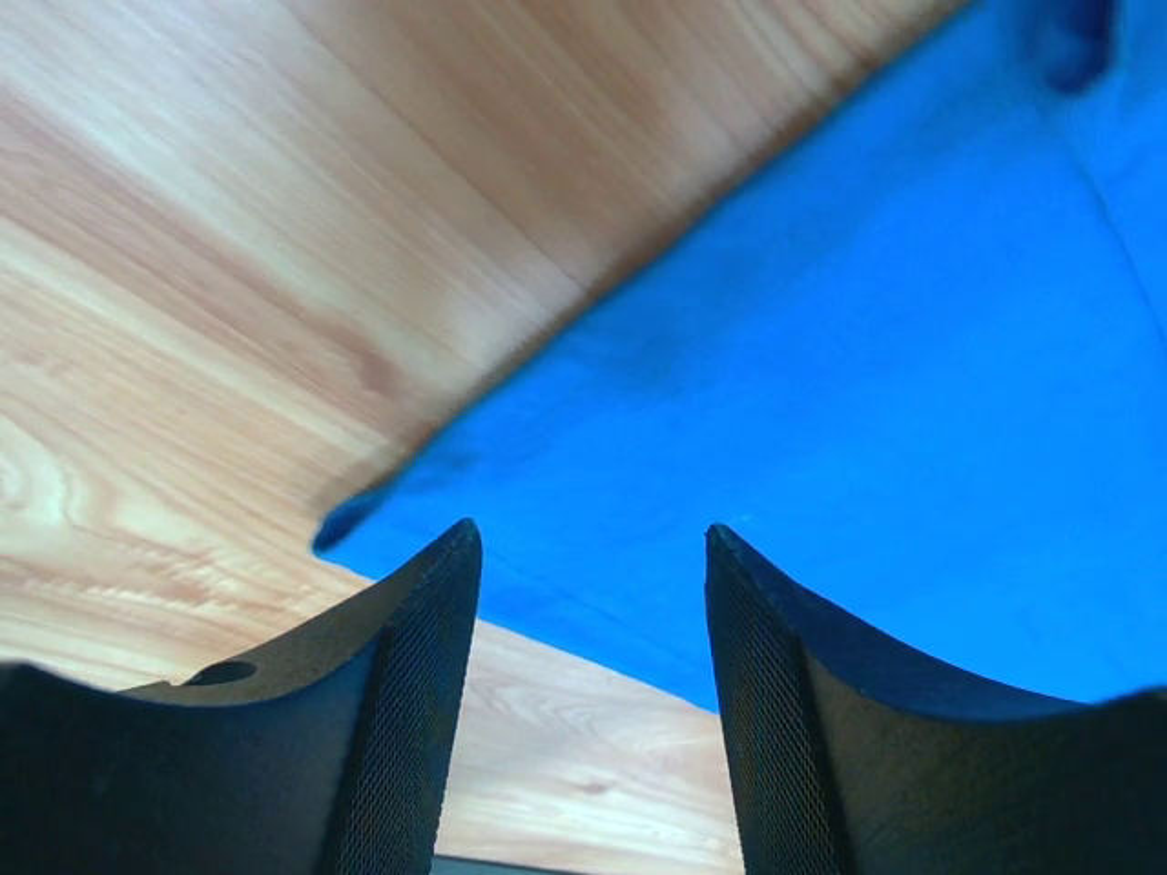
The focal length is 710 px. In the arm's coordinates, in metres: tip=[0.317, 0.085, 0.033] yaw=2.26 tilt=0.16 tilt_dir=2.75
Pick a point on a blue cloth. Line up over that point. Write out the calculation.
Blue cloth: at (888, 369)
Going straight down, the gripper lands at: (576, 457)
Offset right in the image ≈ 0.069 m
Offset up in the image ≈ 0.021 m
Image right, in the arm's axes = (cos(yaw), sin(yaw)) = (cos(2.26), sin(2.26)) = (-0.636, 0.772)
Image up, in the arm's axes = (-sin(yaw), cos(yaw)) = (-0.772, -0.636)
Move = offset right · image right + offset up · image up = 0.069 · (-0.636, 0.772) + 0.021 · (-0.772, -0.636) = (-0.060, 0.040) m
Target = tip + move = (0.317, 0.085) + (-0.060, 0.040) = (0.257, 0.125) m
Length of the move = √((-0.060)² + 0.040²) = 0.072 m
Lined up before the move (within 0.02 m)? 0.072 ≥ 0.02, so no
